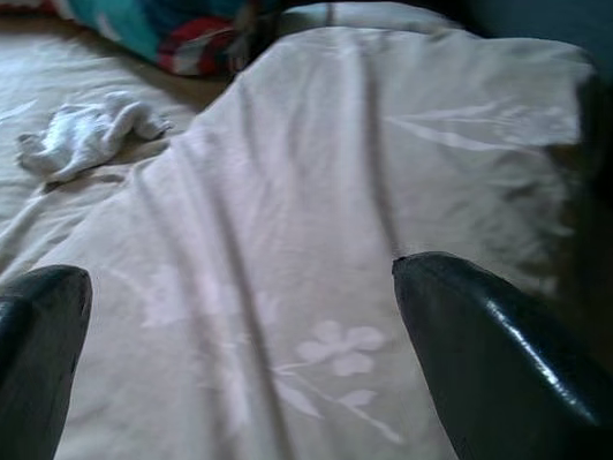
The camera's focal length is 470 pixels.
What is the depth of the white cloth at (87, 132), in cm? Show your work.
Physical span ≈ 17.0 cm
Edge pixels: (22, 165), (146, 103)
Span in the image = √((146 - 22)² + (165 - 103)²) = 139 px
Distance = focal length × physical span / span in the image = 470 × 17.0 / 139 = 57.5 cm
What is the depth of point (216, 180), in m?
0.369
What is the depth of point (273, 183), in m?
0.359
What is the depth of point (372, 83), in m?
0.425
